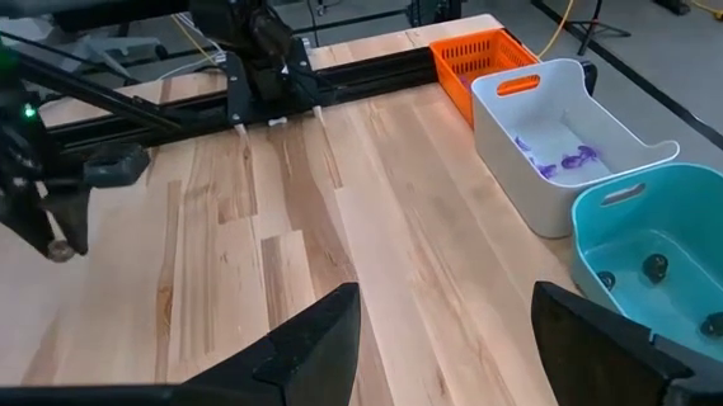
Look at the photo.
The teal tray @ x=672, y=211 sits 0.36 meters from the gripper's fingertips.
